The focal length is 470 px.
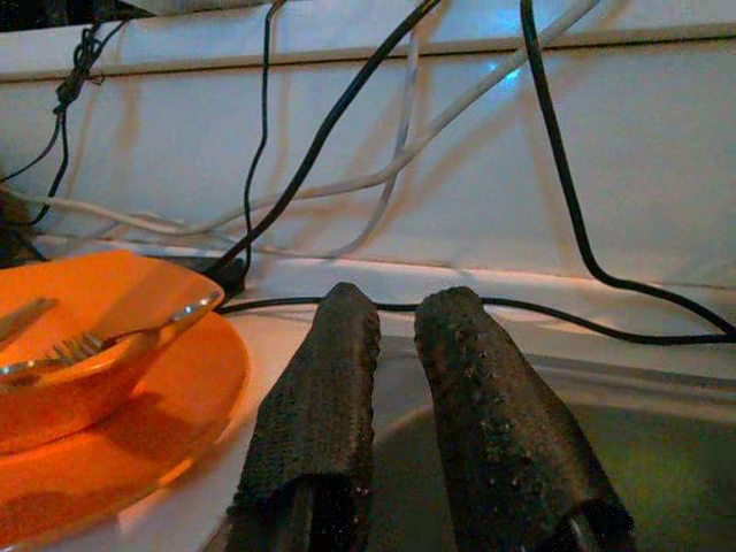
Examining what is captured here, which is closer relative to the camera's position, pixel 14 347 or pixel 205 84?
pixel 14 347

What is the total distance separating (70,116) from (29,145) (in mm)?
69

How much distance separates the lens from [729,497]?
27.3 centimetres

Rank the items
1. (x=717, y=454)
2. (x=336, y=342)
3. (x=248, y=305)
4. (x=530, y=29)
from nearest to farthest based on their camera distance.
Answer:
(x=336, y=342) < (x=530, y=29) < (x=717, y=454) < (x=248, y=305)

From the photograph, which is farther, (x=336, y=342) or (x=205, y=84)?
(x=205, y=84)

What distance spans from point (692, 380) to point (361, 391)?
0.300 m

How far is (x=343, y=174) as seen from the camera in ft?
1.208

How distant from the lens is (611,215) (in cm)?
32.8

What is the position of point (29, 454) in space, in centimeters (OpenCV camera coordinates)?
(-15.9, 8.5, 21.8)

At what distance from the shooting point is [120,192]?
1.493 feet

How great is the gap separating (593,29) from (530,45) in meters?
0.085

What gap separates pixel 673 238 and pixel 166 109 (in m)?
0.423

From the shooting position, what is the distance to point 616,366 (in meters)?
0.299

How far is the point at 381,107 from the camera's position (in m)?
0.342

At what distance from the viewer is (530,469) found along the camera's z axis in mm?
57

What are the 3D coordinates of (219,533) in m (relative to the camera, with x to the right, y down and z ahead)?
(-0.057, 0.101, 0.179)

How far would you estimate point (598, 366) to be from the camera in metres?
0.300

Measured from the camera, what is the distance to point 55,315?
0.992 feet

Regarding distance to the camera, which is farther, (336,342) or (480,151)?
(480,151)

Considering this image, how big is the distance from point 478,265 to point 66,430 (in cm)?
29.1

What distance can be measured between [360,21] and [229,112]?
0.442 feet

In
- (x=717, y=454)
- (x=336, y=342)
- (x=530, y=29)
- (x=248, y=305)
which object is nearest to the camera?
(x=336, y=342)

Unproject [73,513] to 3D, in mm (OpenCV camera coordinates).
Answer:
(-113, 93, 179)
